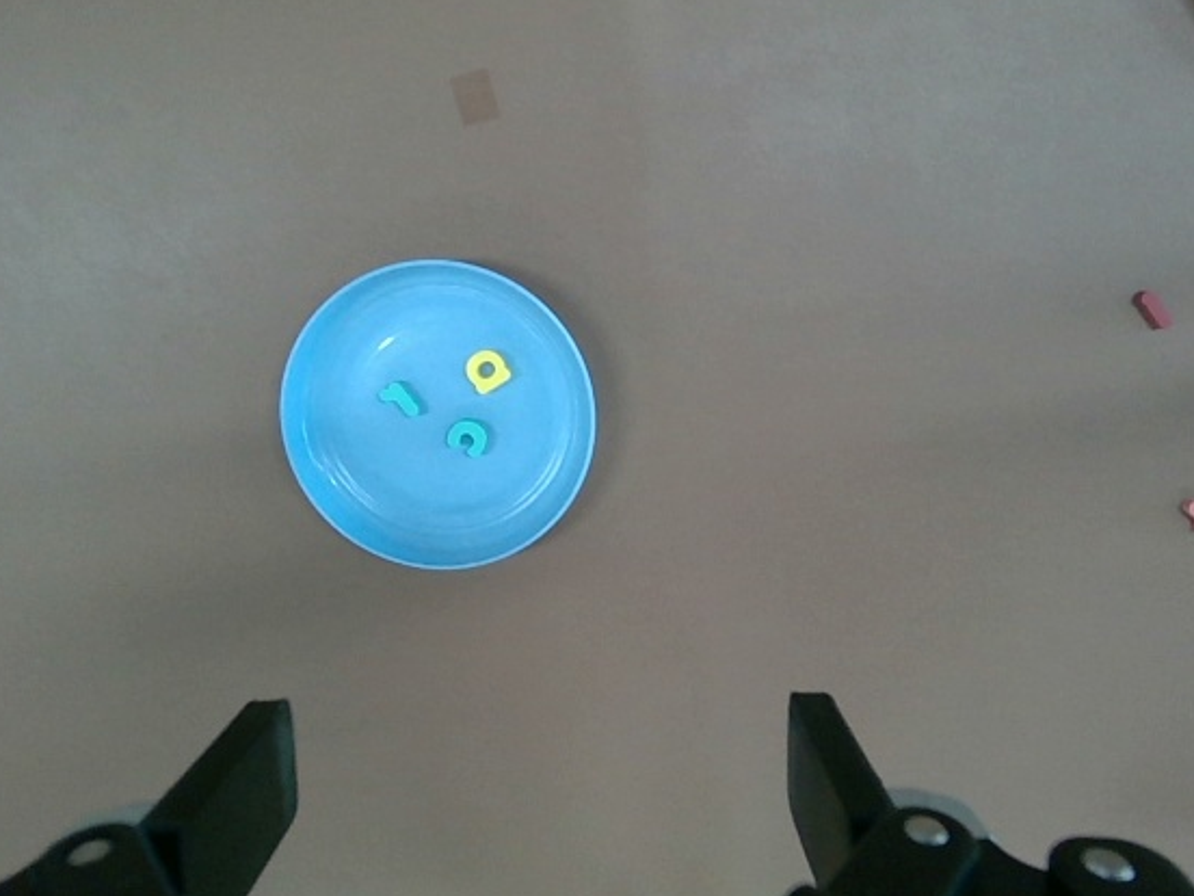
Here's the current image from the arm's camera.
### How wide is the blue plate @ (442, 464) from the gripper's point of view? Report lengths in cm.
19.5 cm.

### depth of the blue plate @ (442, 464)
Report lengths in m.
0.546 m.

